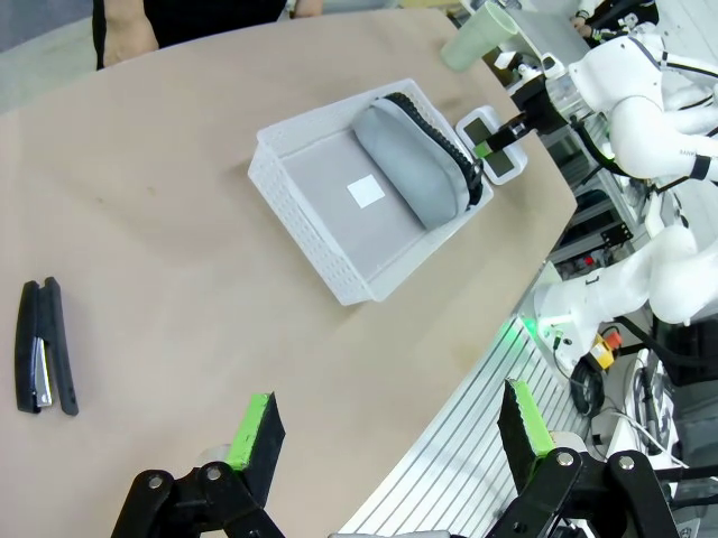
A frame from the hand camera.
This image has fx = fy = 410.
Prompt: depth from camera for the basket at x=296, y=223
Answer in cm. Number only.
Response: 43.1

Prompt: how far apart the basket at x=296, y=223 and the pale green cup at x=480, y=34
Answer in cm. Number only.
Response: 55.8

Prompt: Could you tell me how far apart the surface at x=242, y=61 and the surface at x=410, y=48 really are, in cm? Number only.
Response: 36.7

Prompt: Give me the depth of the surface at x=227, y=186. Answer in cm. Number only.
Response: 43.4

